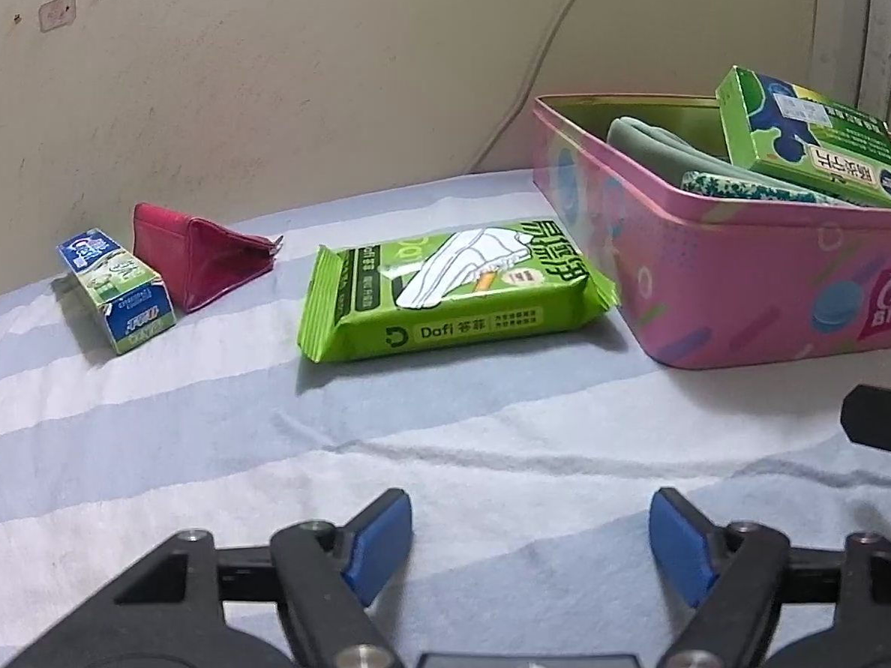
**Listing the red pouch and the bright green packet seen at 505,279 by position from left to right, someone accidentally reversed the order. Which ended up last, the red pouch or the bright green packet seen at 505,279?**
the red pouch

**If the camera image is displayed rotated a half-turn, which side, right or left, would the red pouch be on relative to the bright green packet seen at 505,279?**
right

